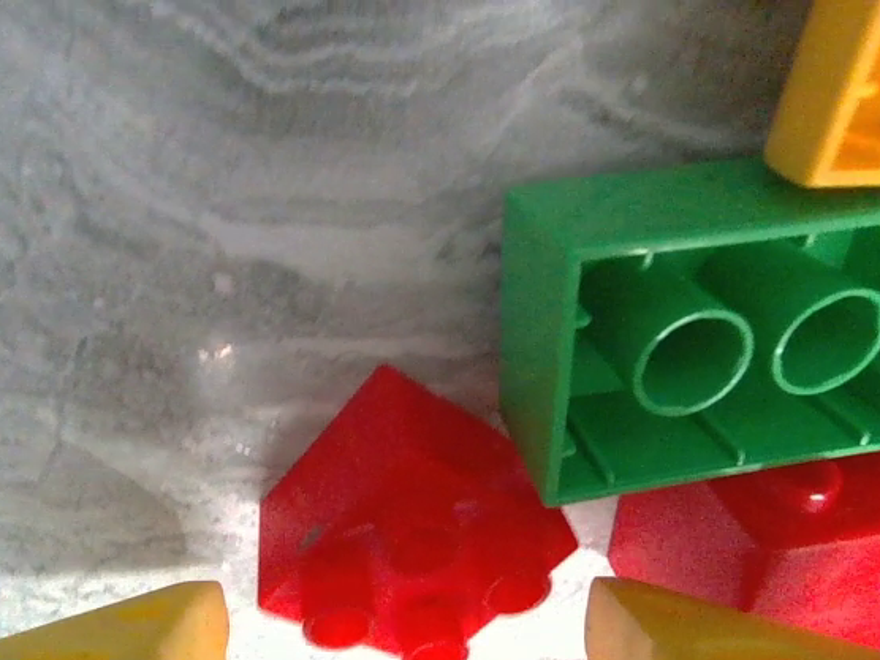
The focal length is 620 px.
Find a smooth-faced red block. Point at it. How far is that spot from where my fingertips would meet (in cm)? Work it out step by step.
Where the fingertips would meet: pixel (404, 614), depth ~ 9.3 cm
Smooth-faced red block: pixel (410, 531), depth ~ 7.3 cm
Forward = object depth - fingertip depth = 7.3 - 9.3 = -2.0 cm
Right of the fingertips ~ 0.0 cm
Down from the fingertips ~ -1.7 cm
Distance = sqrt(forward**2 + right**2 + down**2) = sqrt((-2.0)**2 + 0.0**2 + (-1.7)**2) = 2.6 cm
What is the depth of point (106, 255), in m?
0.071
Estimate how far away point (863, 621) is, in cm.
8.8
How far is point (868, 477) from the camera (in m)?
0.079
